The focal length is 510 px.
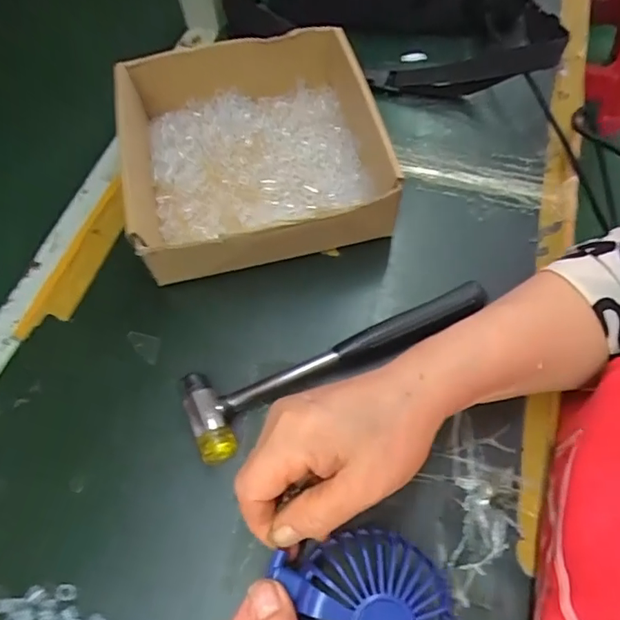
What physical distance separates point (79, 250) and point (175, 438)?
0.18 m

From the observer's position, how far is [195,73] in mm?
453

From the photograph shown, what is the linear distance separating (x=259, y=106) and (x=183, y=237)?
6.14 inches

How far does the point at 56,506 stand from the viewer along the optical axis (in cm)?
33.0

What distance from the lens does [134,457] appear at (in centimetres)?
34.3

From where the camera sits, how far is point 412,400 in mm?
268

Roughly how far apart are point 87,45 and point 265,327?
18.63 inches

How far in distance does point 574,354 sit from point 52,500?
1.124 ft

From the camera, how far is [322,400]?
26.1cm

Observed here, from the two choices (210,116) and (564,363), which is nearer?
(564,363)

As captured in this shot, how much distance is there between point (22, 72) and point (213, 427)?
1.958 ft

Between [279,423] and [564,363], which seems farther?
[564,363]

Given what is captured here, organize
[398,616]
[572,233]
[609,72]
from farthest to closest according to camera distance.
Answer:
[609,72], [572,233], [398,616]

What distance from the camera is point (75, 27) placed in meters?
0.61

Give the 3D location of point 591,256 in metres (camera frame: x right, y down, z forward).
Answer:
(0.177, -0.033, 0.319)

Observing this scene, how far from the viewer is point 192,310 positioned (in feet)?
1.30

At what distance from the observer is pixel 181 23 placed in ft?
1.78

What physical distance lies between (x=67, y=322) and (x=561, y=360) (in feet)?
1.16

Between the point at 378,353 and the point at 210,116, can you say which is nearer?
the point at 378,353

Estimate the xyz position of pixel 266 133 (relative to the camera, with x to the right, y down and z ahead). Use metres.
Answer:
(-0.040, -0.162, 0.466)

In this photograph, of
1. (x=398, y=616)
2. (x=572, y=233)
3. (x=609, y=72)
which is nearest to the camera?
(x=398, y=616)

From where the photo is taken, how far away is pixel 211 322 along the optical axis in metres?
0.39

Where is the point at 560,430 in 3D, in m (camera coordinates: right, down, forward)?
(0.165, 0.079, 0.334)
